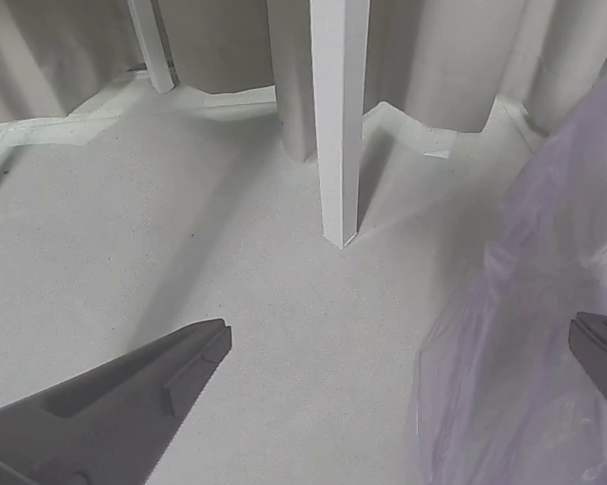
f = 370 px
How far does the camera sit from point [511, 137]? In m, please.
0.436 metres
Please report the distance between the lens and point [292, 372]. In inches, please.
13.2 inches
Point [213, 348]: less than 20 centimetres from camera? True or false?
true
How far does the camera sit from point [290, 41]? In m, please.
0.306 metres
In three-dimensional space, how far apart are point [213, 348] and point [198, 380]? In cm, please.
0.9 centimetres
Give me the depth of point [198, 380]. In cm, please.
9.6 centimetres
